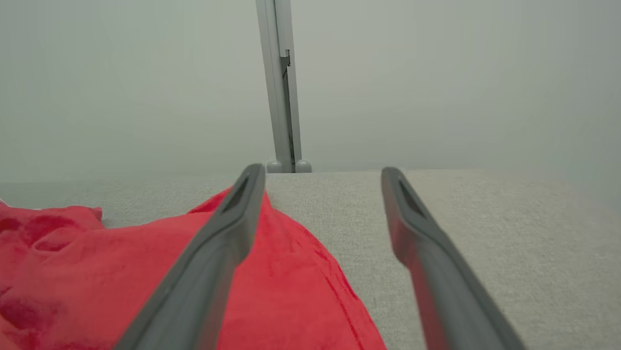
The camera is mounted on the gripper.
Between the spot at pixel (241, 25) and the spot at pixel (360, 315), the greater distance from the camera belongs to the spot at pixel (241, 25).
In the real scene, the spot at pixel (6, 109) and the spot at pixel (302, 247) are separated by 89.8 cm, point to point.
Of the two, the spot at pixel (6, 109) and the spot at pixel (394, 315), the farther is the spot at pixel (6, 109).
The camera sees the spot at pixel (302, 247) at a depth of 27.0 cm.
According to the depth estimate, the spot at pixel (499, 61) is 56.3 cm from the camera.
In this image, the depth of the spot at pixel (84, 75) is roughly 66.5 cm.
